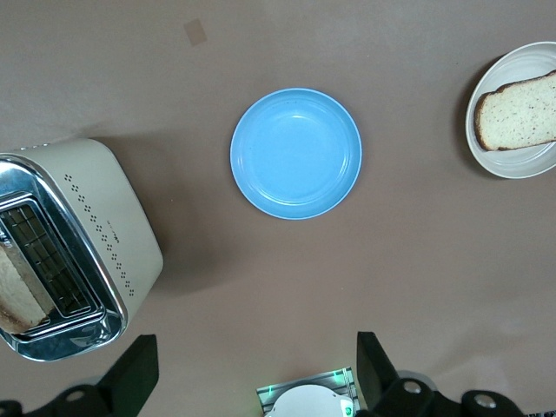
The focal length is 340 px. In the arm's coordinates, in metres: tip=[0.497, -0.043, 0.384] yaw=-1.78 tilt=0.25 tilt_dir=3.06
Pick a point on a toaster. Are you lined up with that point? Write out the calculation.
Toaster: at (82, 256)
Going straight down, the gripper lands at: (265, 172)
Gap right in the picture: about -0.205 m
Gap up in the picture: about -0.053 m
Picture right, in the arm's axes = (cos(yaw), sin(yaw)) = (cos(-1.78), sin(-1.78)) = (-0.208, -0.978)
Picture up, in the arm's axes = (-sin(yaw), cos(yaw)) = (0.978, -0.208)
Move = gap right * picture right + gap up * picture up = -0.205 * (-0.208, -0.978) + (-0.053) * (0.978, -0.208) = (-0.009, 0.212) m
Target = tip + move = (0.497, -0.043) + (-0.009, 0.212) = (0.488, 0.169) m
Distance to move = sqrt((-0.009)^2 + 0.212^2) = 0.212 m
Lined up (within 0.02 m)? 0.212 >= 0.02, so no
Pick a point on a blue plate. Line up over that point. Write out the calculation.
Blue plate: at (296, 141)
Going straight down, the gripper lands at: (265, 172)
Gap right in the picture: about 0.049 m
Gap up in the picture: about 0.046 m
Picture right, in the arm's axes = (cos(yaw), sin(yaw)) = (cos(-1.78), sin(-1.78)) = (-0.208, -0.978)
Picture up, in the arm's axes = (-sin(yaw), cos(yaw)) = (0.978, -0.208)
Move = gap right * picture right + gap up * picture up = 0.049 * (-0.208, -0.978) + 0.046 * (0.978, -0.208) = (0.035, -0.057) m
Target = tip + move = (0.497, -0.043) + (0.035, -0.057) = (0.532, -0.100) m
Distance to move = sqrt(0.035^2 + (-0.057)^2) = 0.067 m
Lined up to begin with (within 0.02 m)? 0.067 >= 0.02, so no
